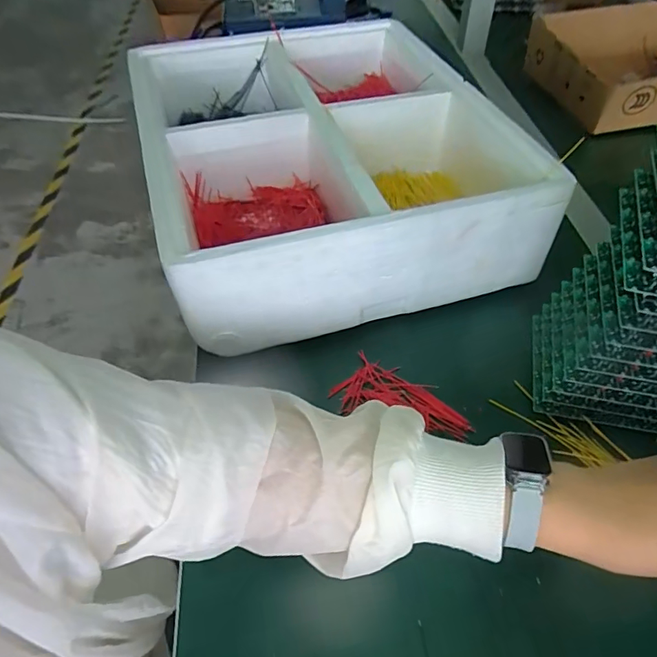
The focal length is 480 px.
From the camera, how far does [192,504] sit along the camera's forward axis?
0.791 feet

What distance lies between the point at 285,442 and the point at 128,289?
148.0cm

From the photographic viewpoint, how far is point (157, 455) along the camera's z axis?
234mm

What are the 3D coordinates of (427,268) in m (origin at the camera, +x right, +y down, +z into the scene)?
(0.083, -0.047, 0.397)

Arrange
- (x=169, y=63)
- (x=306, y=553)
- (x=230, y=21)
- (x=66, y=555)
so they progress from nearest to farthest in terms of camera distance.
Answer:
(x=66, y=555), (x=306, y=553), (x=169, y=63), (x=230, y=21)

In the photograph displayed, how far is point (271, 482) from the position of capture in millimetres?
268

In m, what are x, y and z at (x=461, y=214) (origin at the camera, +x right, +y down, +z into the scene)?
(0.102, -0.084, 0.366)

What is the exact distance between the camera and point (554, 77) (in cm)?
72.2

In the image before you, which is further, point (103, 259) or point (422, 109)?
point (103, 259)

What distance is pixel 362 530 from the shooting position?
25.0 centimetres

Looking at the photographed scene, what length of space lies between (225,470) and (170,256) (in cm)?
14.9

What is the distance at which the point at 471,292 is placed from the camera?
1.436 feet

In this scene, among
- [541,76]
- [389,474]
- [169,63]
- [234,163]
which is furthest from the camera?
[541,76]

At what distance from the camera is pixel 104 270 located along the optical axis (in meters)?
1.655

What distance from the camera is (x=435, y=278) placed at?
1.342ft

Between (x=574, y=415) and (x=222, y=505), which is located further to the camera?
(x=574, y=415)

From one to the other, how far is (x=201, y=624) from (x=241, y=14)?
0.846 meters

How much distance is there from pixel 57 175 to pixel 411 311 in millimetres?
2096

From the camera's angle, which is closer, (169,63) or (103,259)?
(169,63)

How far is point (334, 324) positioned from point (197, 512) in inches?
8.12

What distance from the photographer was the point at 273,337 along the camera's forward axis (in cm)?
39.6

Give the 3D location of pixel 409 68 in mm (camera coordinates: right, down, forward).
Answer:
(108, -333, 657)

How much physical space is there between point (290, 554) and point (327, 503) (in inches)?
2.08
